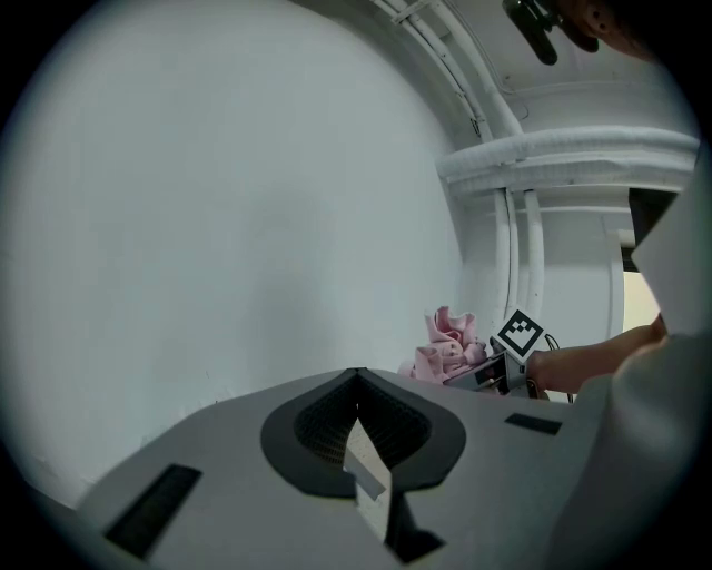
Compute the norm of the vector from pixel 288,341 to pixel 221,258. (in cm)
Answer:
19.3
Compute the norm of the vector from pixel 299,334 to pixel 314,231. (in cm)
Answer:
21.6
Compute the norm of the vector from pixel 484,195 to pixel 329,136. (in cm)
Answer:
89.4
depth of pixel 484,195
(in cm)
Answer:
74.2
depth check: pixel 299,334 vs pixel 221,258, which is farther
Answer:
pixel 299,334
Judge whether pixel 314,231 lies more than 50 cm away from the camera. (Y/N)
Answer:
N
